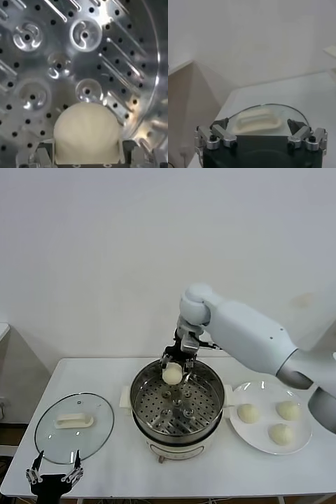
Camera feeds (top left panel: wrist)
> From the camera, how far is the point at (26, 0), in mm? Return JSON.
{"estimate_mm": 256}
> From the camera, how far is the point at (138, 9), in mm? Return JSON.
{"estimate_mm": 293}
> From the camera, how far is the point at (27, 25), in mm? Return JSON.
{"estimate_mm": 258}
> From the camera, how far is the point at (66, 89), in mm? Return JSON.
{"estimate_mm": 275}
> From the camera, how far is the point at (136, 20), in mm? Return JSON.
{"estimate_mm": 295}
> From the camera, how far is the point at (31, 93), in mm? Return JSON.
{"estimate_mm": 266}
